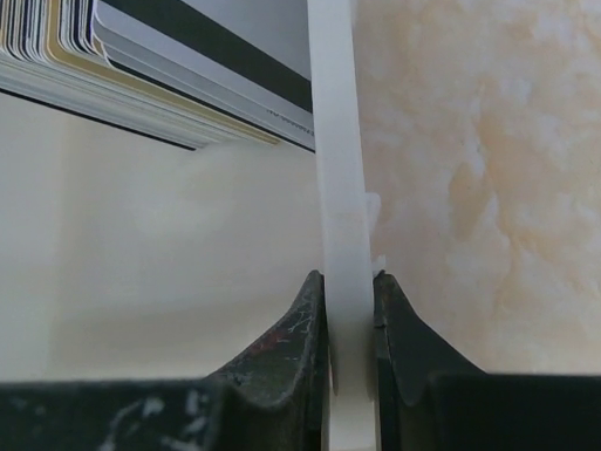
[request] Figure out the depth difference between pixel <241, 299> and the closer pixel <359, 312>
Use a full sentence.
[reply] From the viewpoint, pixel <241, 299> is farther than pixel <359, 312> by approximately 3.4 in.
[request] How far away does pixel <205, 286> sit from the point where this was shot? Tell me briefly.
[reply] The z-distance from the camera to pixel <205, 286> is 7.8 in.
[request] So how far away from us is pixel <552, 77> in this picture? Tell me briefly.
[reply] From the lens, pixel <552, 77> is about 7.3 in away.
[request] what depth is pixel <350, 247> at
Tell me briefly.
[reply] The camera depth at pixel <350, 247> is 4.3 in.
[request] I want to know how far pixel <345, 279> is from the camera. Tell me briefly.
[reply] The depth of pixel <345, 279> is 4.3 in.
